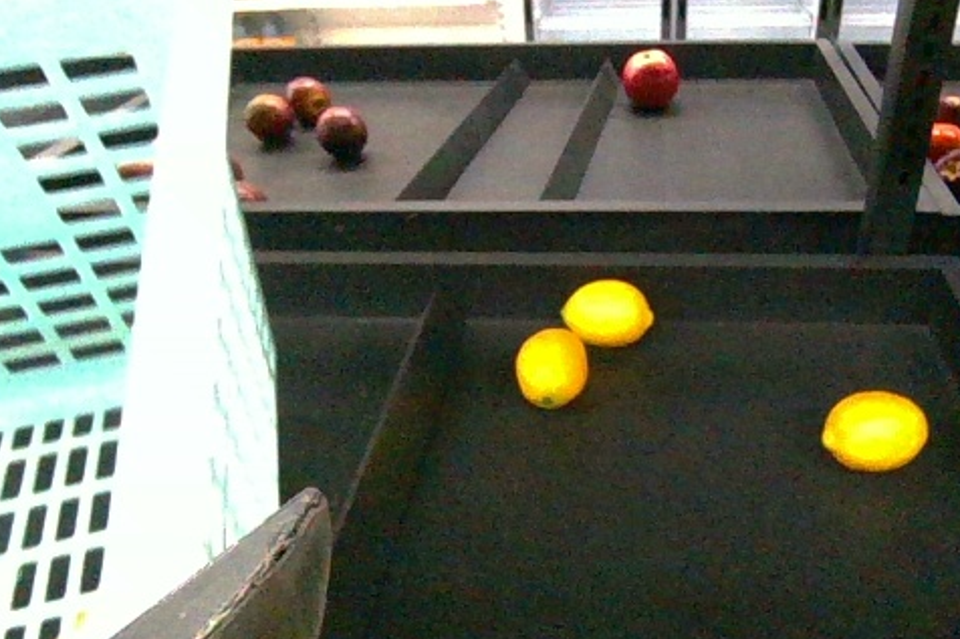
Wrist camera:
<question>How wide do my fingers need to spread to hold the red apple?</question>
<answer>Measured across, the red apple comes to 0.3ft.</answer>
